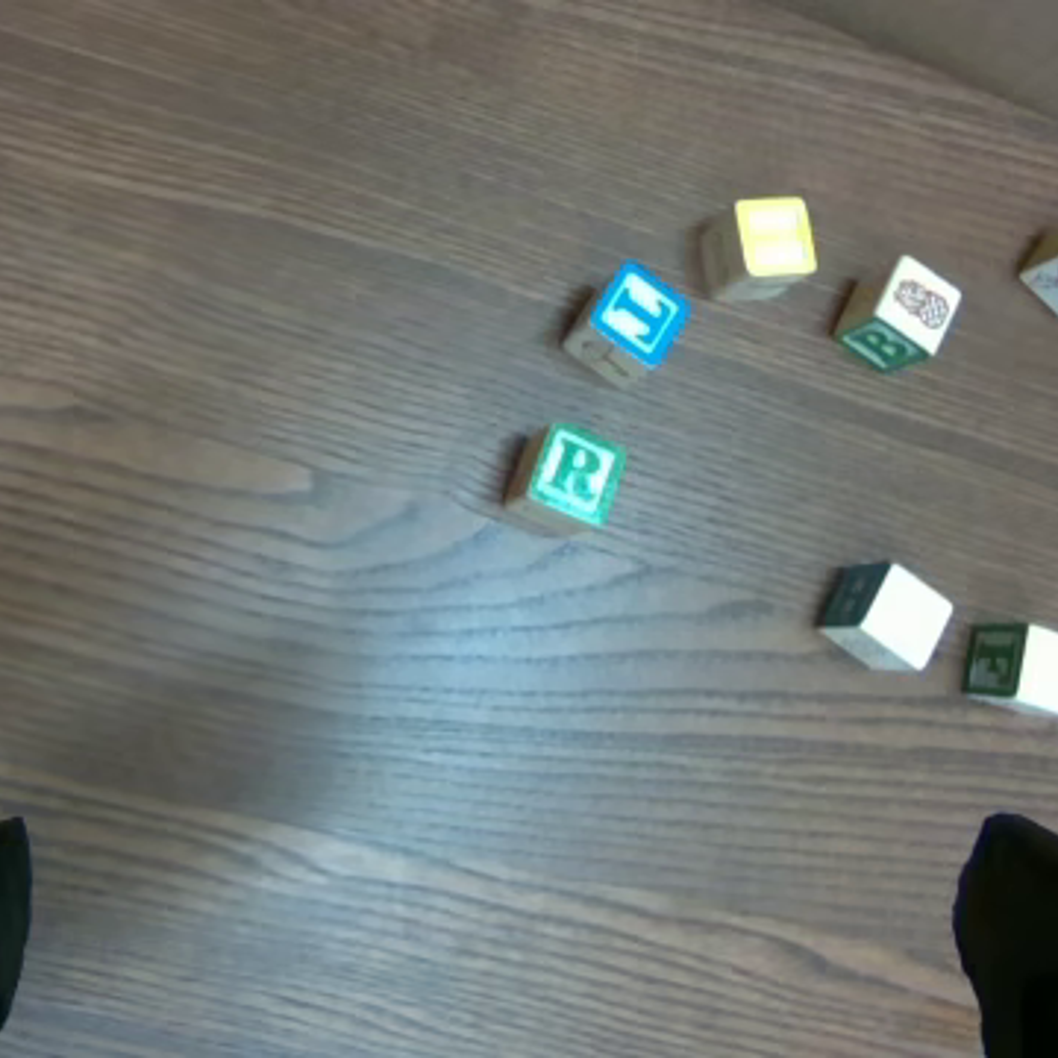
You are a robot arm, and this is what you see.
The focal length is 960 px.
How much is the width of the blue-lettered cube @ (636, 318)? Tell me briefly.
The blue-lettered cube @ (636, 318): about 3.2 centimetres.
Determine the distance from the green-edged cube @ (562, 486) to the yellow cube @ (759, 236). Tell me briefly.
Around 12.7 centimetres, point to point.
